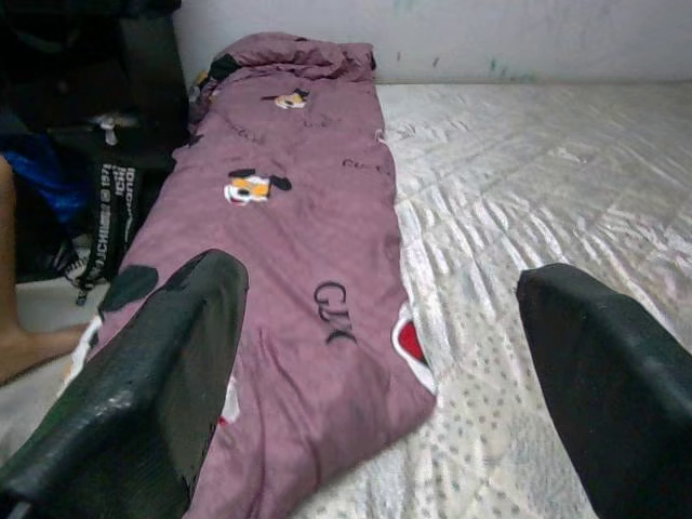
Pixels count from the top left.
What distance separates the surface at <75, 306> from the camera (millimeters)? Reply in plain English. The camera is 1176mm from the surface at <75, 306>.
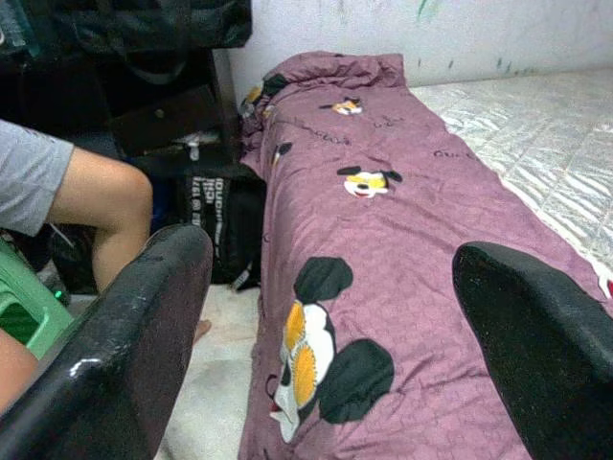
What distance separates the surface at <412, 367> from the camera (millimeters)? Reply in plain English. The camera is 436mm from the surface at <412, 367>.
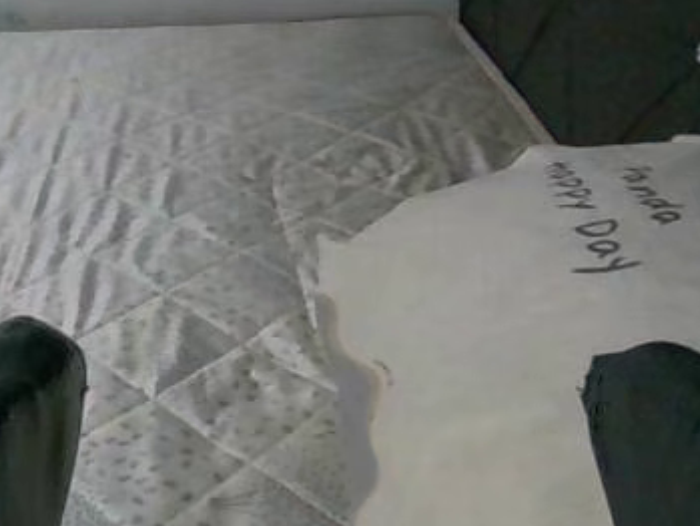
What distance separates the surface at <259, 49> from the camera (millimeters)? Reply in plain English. The camera is 1228mm from the surface at <259, 49>.
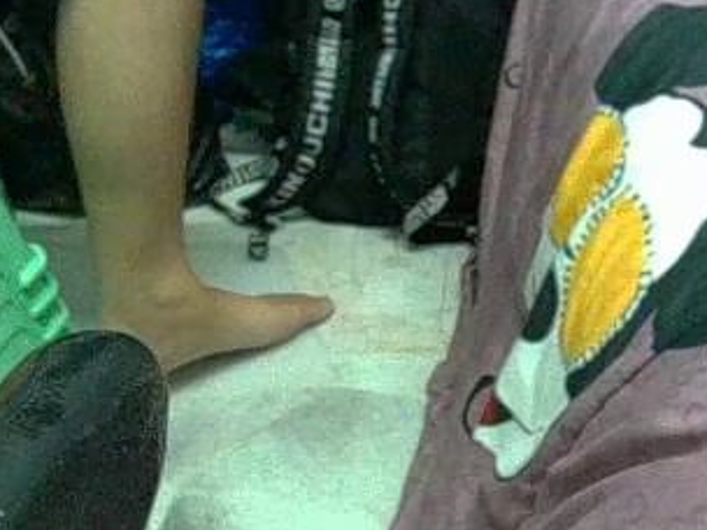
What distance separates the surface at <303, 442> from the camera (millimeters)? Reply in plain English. The camera is 857mm from the surface at <303, 442>.
